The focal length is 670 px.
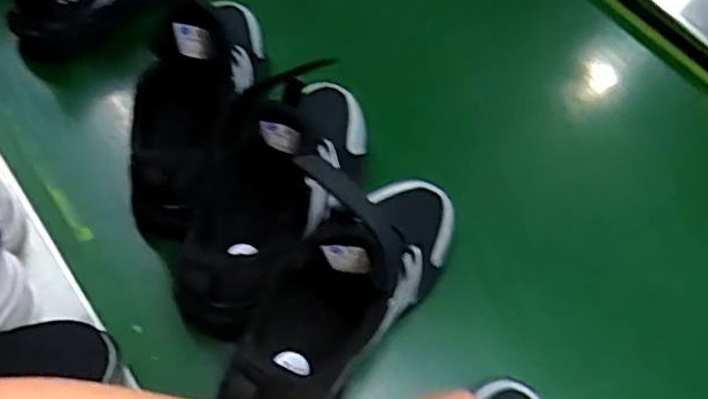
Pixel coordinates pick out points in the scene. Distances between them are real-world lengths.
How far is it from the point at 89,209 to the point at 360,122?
0.221 m

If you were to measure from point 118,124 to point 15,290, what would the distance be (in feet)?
0.598

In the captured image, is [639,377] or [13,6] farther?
[13,6]

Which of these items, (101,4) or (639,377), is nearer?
(639,377)

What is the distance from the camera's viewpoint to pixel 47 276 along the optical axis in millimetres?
473

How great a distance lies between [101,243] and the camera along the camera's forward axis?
1.681 ft

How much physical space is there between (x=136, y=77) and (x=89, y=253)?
6.25 inches

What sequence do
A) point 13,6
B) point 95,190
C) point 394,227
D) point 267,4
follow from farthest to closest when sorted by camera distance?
point 267,4
point 13,6
point 95,190
point 394,227

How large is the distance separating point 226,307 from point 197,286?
0.039 metres

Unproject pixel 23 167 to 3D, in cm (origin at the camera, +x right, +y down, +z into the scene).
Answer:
(-26.8, -2.6, 54.3)

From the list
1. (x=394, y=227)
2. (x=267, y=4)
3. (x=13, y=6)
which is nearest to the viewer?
(x=394, y=227)

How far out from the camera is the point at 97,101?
1.894 ft

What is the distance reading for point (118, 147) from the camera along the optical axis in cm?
54.3

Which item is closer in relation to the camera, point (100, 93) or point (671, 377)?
point (671, 377)

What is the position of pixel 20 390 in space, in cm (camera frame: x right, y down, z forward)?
(-13.2, 7.6, 26.5)

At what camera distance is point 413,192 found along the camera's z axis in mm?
498

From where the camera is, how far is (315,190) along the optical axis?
0.474 m

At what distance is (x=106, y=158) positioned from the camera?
54.0cm

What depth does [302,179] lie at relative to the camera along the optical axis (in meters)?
0.470

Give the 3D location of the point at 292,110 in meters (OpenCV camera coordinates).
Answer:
(-0.041, -0.058, 0.443)

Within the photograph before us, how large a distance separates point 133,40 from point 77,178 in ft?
0.445

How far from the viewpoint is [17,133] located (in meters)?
0.546

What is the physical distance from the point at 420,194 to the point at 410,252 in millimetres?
59
